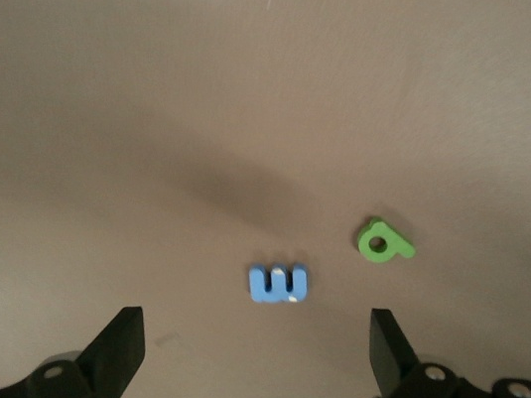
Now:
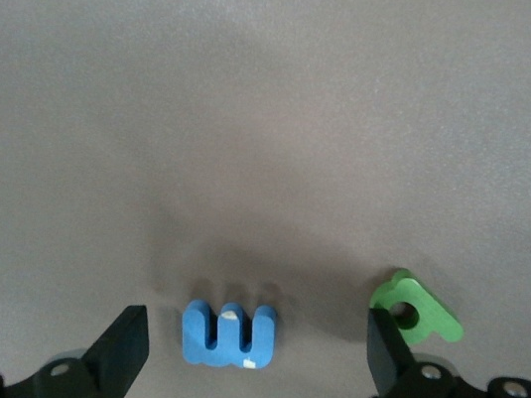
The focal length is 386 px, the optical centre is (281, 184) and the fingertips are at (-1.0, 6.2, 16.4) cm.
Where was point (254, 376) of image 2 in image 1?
[296, 306]
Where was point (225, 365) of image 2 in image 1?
[278, 301]
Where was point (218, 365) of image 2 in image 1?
[274, 301]
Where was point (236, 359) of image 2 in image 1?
[284, 297]
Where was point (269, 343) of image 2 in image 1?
[304, 285]
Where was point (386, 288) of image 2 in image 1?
[366, 229]
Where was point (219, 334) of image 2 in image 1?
[273, 283]
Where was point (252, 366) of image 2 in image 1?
[294, 300]
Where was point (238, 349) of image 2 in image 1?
[285, 291]
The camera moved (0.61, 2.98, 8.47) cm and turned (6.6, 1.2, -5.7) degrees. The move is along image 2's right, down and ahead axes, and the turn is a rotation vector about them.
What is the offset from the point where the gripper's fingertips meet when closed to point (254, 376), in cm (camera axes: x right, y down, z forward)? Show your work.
Same point in image 1: (296, 306)
Lens distortion: small
Corrected for the turn = (296, 306) rotated by (-6.6, -1.2, 5.7) degrees = (273, 357)
Parallax in x = 273 - 254 = 19 px
Pixels from centre = 273 - 281 = -8 px
Depth = (focal length * move right - pixels from centre * move ahead) / parallax = (386 * 0.61 - (-8) * 8.47) / 19 = (235.46 - (-67.76)) / 19 = 303.22 / 19 = 16.0 cm
Right of the camera = (x - centre x) * depth / focal length = (254 - 281) * 16.0 / 386 = -1.1 cm
Down from the camera = (y - centre y) * depth / focal length = (376 - 184) * 16.0 / 386 = 8.0 cm
From the fingertips = (right, down, depth) - fingertips = (-1.1, 8.0, 16.0) - (-1.0, 6.2, 16.4) = (-0.1, 1.8, -0.4) cm
Between the fingers? maybe
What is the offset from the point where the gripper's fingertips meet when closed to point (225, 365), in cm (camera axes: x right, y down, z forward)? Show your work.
Same point in image 1: (278, 301)
Lens distortion: small
Corrected for the turn = (278, 301) rotated by (-6.6, -1.2, 5.7) degrees = (255, 350)
Parallax in x = 255 - 225 = 30 px
Pixels from centre = 255 - 281 = -26 px
Depth = (focal length * move right - pixels from centre * move ahead) / parallax = (386 * 0.61 - (-26) * 8.47) / 30 = (235.46 - (-220.22)) / 30 = 455.68 / 30 = 15.2 cm
Right of the camera = (x - centre x) * depth / focal length = (225 - 281) * 15.2 / 386 = -2.2 cm
Down from the camera = (y - centre y) * depth / focal length = (365 - 184) * 15.2 / 386 = 7.1 cm
From the fingertips = (right, down, depth) - fingertips = (-2.2, 7.1, 15.2) - (-1.0, 6.2, 16.4) = (-1.2, 0.9, -1.2) cm
Between the fingers? yes
